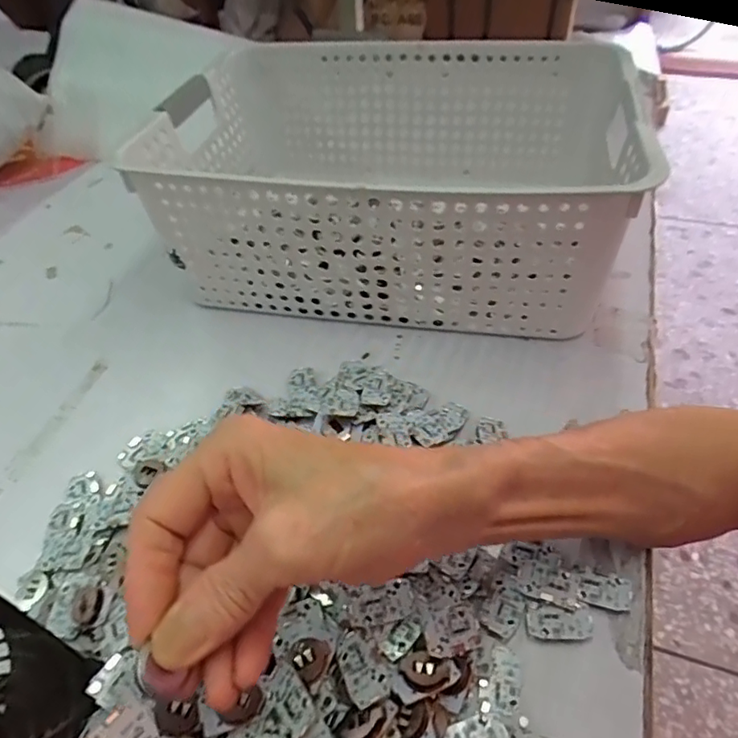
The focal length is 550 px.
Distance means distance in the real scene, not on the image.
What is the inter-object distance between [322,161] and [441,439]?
38.0cm

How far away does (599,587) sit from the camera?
0.877 feet

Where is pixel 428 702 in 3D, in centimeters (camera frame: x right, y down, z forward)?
(2.4, 13.6, 22.5)

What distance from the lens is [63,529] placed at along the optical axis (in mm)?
307

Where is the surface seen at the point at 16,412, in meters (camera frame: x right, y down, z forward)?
(-0.245, 0.030, 0.381)

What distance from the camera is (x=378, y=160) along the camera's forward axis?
1.871 feet

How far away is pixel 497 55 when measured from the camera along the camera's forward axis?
0.49 m

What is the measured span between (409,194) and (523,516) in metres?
0.19

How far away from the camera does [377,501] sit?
18.1cm

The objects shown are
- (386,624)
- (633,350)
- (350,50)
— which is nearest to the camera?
(386,624)

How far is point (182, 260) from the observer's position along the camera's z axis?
0.41m

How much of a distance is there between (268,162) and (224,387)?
0.925 feet

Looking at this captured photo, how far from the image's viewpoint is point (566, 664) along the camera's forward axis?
0.815ft

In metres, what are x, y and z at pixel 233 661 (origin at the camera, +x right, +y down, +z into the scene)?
(-0.046, 0.100, 0.188)

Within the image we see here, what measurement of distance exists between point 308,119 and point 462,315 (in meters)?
0.31

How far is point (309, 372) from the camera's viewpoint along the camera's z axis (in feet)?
1.25

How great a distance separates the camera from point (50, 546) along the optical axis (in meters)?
0.30

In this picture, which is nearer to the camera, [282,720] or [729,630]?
[282,720]

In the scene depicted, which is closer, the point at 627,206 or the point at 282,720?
the point at 282,720

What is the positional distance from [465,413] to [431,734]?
0.18m

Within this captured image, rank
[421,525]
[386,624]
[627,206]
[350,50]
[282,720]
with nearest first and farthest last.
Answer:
[421,525]
[282,720]
[386,624]
[627,206]
[350,50]

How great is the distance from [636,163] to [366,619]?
0.29 m

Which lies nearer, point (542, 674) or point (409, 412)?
point (542, 674)
